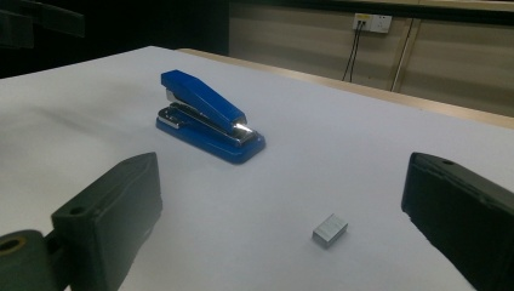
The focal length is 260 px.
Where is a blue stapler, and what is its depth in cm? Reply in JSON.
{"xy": [200, 118], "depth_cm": 28.3}
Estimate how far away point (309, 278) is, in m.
0.158
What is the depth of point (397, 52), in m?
1.318
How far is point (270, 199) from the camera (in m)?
0.215
